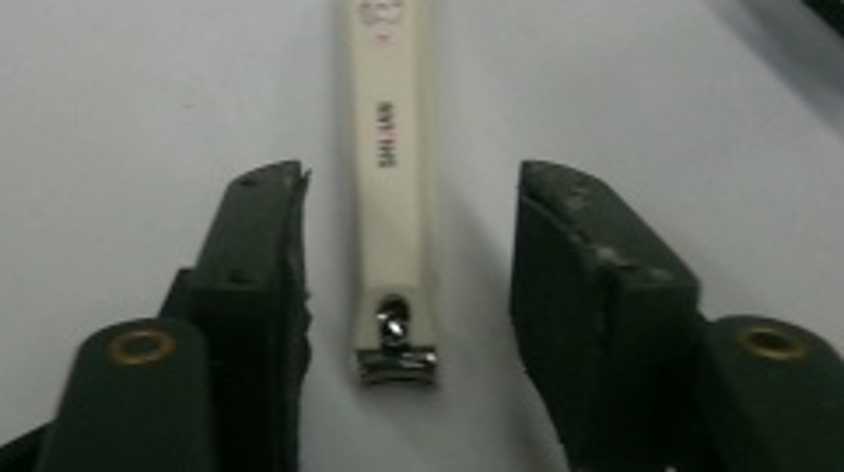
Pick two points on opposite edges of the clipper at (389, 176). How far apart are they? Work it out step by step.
Real size ≈ 1.1 cm
Edges: (358, 177), (428, 176)
Apparent size = √((428 - 358)² + (177 - 176)²) = 70 px
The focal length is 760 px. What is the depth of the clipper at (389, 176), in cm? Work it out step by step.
Depth = focal length · real size / apparent size = 760 · 1.1 / 70 = 11.9 cm
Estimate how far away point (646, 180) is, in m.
0.12
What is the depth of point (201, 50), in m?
0.14
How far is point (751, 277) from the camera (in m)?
0.11
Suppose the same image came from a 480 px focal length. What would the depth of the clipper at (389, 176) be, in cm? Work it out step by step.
Depth = focal length · real size / apparent size = 480 · 1.1 / 70 = 7.5 cm
